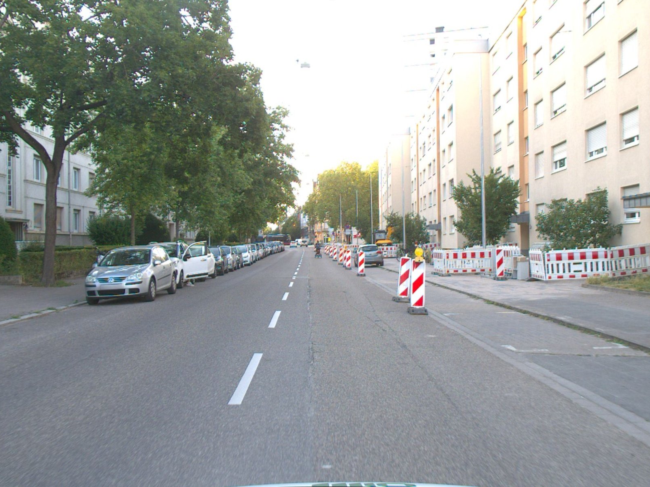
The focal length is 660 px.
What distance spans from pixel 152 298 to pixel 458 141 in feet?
119

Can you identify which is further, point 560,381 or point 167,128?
point 167,128

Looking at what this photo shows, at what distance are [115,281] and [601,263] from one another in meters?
18.1

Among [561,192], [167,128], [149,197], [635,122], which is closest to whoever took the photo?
[167,128]

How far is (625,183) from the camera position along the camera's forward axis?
2549cm

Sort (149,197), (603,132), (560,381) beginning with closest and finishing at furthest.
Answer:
(560,381) → (603,132) → (149,197)

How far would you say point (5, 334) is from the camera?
11795mm

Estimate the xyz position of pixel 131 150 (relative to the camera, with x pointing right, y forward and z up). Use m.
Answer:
(-9.94, 33.78, 4.56)

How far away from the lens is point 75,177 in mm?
50402

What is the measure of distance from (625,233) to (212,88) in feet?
54.5

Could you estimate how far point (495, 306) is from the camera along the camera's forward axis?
16.2m

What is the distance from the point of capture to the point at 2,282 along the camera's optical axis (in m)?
23.6

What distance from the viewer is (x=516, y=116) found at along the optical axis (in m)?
41.8

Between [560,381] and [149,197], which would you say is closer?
[560,381]

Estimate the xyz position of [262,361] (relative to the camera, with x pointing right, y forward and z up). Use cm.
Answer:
(-83, 870, -149)

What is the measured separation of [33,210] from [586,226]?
1304 inches

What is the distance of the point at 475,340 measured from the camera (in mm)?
10701

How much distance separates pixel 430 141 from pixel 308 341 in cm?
5873

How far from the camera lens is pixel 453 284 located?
928 inches

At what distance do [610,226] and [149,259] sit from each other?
58.3ft

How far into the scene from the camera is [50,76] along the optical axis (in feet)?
61.1

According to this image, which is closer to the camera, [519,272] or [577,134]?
[519,272]

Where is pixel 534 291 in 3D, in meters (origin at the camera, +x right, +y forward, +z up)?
(6.21, 19.40, -1.35)
